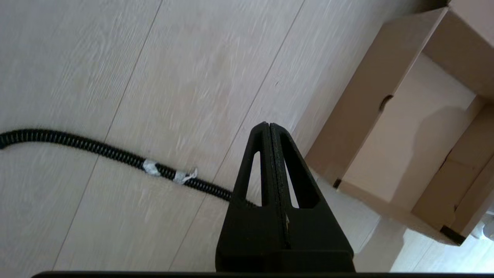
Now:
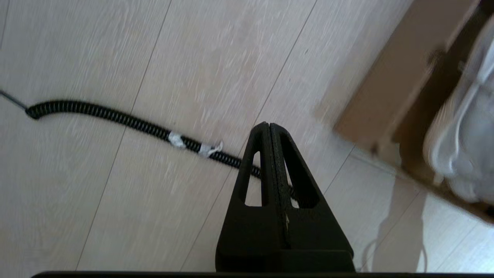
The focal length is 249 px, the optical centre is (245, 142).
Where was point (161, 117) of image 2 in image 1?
[135, 145]
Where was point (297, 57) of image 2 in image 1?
[268, 89]
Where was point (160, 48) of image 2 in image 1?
[135, 79]
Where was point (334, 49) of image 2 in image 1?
[302, 82]
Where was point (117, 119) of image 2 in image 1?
[90, 147]
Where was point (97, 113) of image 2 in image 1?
[69, 142]
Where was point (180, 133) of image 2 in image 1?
[155, 160]
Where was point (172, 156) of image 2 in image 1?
[146, 184]
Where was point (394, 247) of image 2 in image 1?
[364, 266]
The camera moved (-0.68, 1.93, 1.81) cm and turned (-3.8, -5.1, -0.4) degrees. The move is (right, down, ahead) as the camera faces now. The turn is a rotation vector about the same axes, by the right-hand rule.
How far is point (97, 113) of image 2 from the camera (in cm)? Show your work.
Match in image 1: (69, 142)
Lens distortion: small
Corrected for the turn = (69, 142) rotated by (3.8, 5.1, 0.4) degrees = (100, 125)
Parallax in y = 125 − 113 = 12 px
Pixels from centre = 125 − 142 = -17 px
Depth = (focal length × move down − pixels from centre × move ahead) ÷ parallax = (249 × 1.93 − (-17) × 1.81) ÷ 12 = (480.57 − (-30.77)) ÷ 12 = 511.34 ÷ 12 = 42.6 cm
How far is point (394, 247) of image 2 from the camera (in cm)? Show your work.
Match in image 1: (364, 266)
Lens distortion: small
Corrected for the turn = (364, 266) rotated by (3.8, 5.1, 0.4) degrees = (387, 252)
Parallax in x = 387 − 394 = -7 px, too small to triangulate
Estimated depth ≈ 57.0 cm
